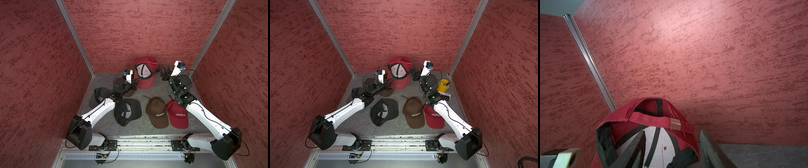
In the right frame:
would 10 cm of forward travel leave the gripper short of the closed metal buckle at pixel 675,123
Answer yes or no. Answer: no
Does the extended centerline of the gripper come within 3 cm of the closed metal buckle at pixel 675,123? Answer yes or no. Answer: no
